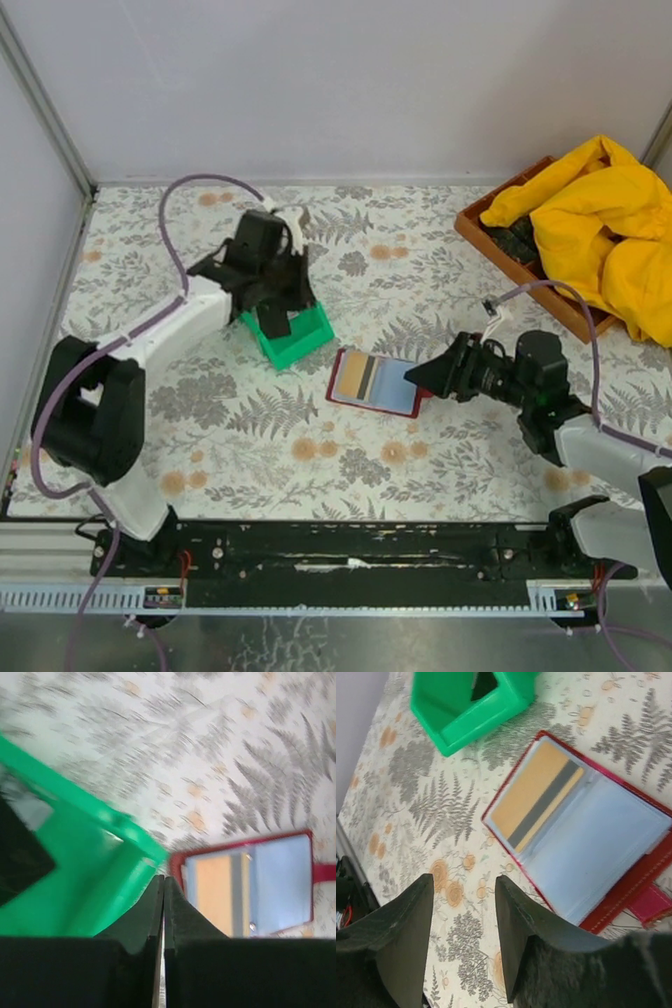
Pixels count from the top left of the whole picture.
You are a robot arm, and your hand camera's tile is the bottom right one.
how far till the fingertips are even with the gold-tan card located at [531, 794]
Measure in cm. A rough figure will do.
Around 12 centimetres.
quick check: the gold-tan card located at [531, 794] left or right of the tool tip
Right.
